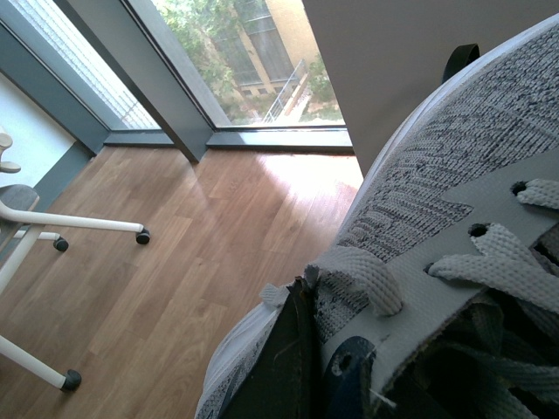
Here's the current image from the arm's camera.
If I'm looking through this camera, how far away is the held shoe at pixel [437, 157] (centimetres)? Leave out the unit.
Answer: 9.9
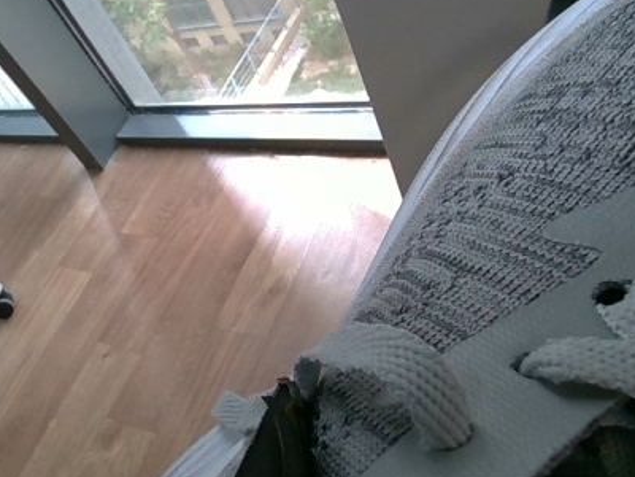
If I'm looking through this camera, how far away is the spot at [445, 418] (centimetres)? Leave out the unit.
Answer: 7.2
